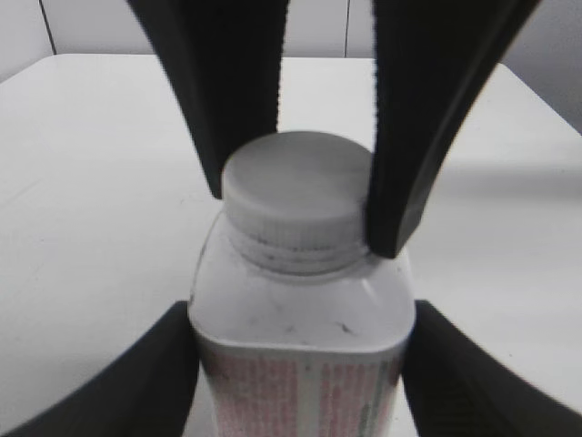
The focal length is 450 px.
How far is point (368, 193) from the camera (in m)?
0.091
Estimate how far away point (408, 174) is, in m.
0.080
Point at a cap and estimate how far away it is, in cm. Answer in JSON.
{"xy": [296, 186], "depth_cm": 9.3}
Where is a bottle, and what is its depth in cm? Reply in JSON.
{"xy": [302, 318], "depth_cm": 9.6}
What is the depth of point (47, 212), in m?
0.305
